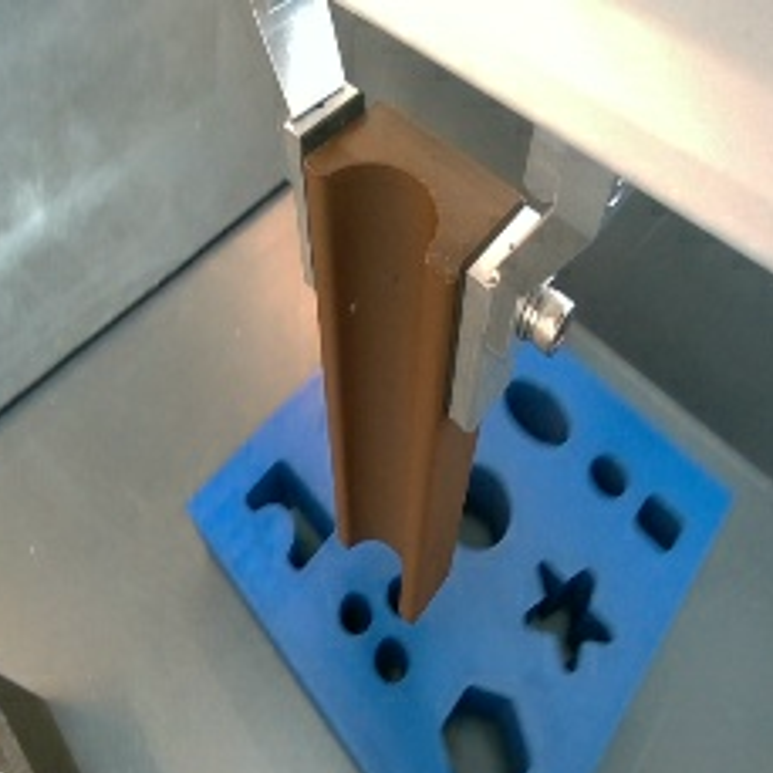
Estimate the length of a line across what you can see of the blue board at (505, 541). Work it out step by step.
Real size ≈ 22.5 cm
Endpoints: (329, 718), (635, 413)
Size in the image = sqrt((635 - 329)^2 + (718 - 413)^2) = 432 px
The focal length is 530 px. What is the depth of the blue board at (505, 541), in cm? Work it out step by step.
Depth = focal length * real size / size in the image = 530 * 22.5 / 432 = 27.6 cm
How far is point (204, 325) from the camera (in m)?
0.42
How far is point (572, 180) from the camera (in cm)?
9.8
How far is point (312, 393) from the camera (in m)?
0.34
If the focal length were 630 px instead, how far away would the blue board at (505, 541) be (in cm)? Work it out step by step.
Depth = focal length * real size / size in the image = 630 * 22.5 / 432 = 32.8 cm
